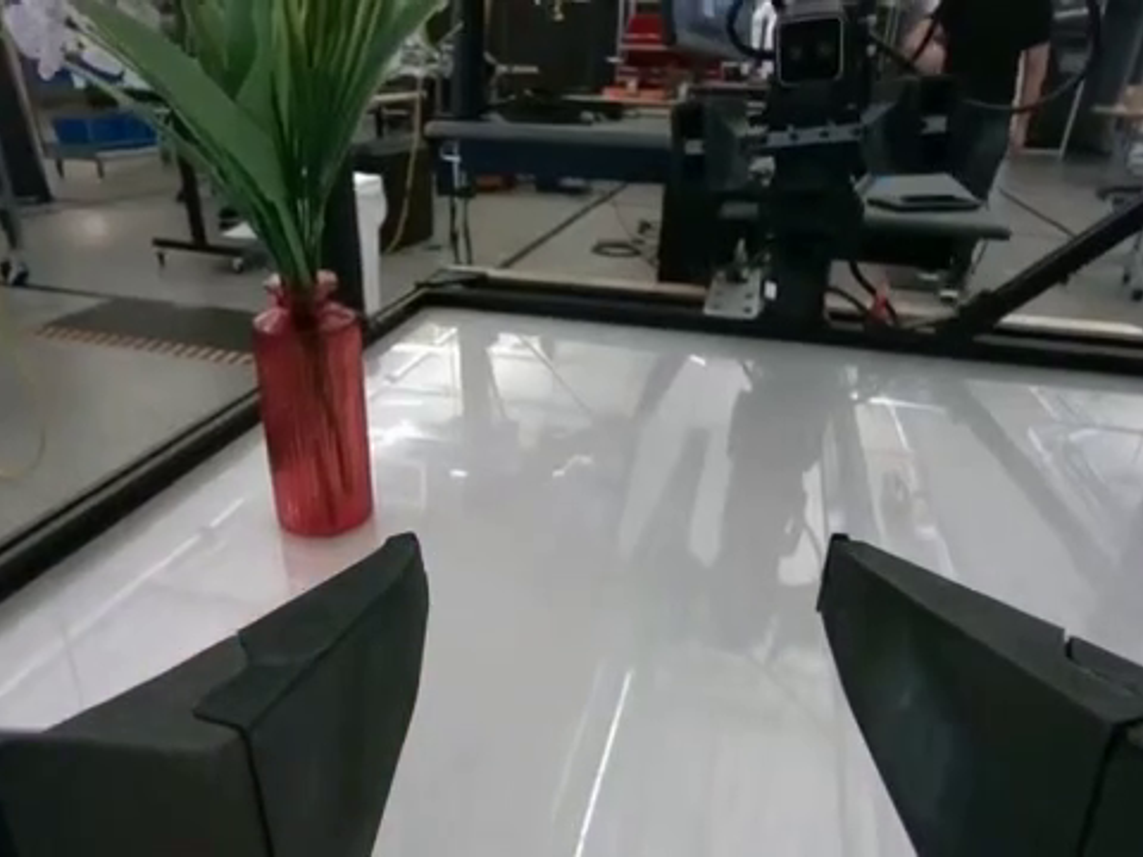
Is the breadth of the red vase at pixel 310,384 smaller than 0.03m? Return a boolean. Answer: False
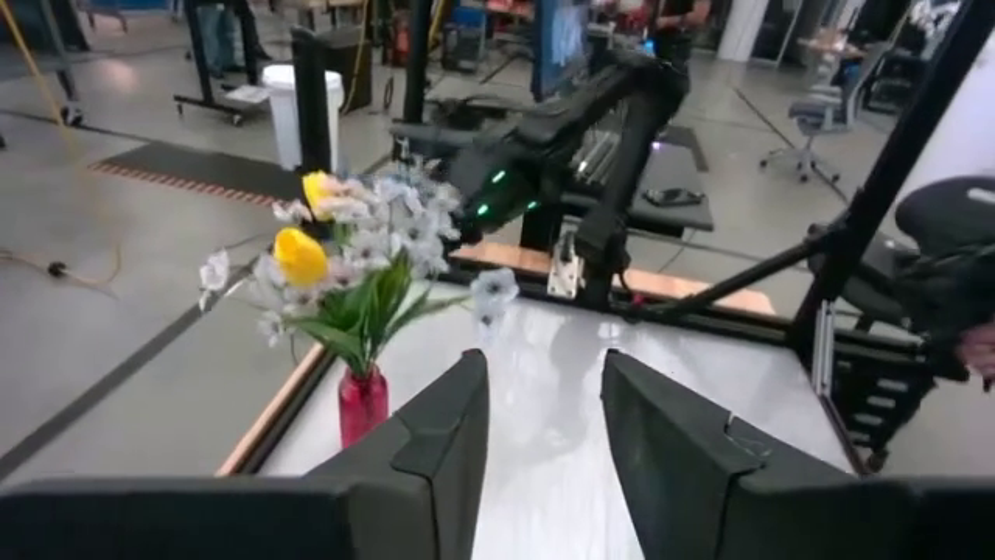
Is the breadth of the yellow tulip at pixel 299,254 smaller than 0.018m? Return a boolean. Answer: False
